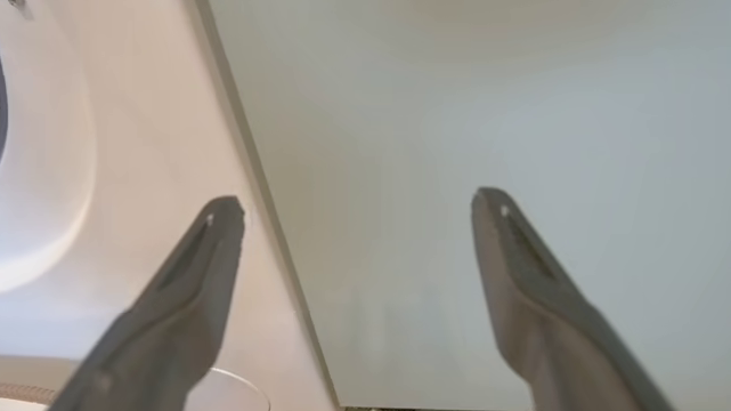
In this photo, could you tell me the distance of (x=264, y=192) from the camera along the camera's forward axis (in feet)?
1.148

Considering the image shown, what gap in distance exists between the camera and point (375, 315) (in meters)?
0.409

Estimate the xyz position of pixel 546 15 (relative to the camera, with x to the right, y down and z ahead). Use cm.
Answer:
(8.2, -8.5, 24.3)

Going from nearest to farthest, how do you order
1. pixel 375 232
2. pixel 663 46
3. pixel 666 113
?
1. pixel 663 46
2. pixel 666 113
3. pixel 375 232

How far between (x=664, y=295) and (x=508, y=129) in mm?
169

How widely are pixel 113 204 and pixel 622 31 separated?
313mm

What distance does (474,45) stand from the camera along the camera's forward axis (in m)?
0.256

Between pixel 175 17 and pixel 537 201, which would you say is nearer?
pixel 175 17

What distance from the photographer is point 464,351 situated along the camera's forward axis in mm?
427

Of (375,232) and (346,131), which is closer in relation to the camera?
(346,131)

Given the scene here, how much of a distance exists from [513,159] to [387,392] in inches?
10.28

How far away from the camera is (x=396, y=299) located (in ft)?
1.298

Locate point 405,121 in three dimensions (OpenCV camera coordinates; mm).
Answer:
(21, -44, 291)

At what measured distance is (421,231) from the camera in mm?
346

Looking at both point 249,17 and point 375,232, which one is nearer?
point 249,17

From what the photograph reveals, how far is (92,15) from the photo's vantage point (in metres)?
0.266

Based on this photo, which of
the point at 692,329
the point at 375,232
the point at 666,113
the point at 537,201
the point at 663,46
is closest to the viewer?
the point at 663,46

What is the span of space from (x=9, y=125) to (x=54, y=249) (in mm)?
103

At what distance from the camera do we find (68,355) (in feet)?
1.657

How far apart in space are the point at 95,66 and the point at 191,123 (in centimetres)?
5.8

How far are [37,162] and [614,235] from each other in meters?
0.371

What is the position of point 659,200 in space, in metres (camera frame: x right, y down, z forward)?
(0.163, -0.003, 0.310)

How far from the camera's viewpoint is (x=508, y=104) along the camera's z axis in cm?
27.6
